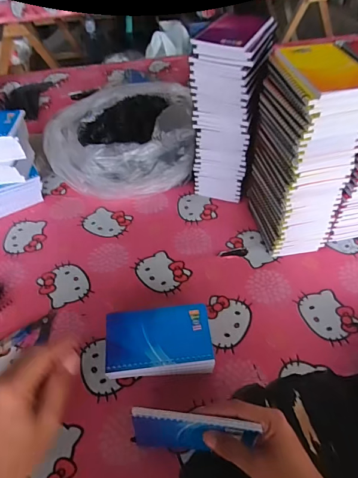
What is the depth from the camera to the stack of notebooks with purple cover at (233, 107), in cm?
62.5
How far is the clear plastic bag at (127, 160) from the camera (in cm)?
76.6
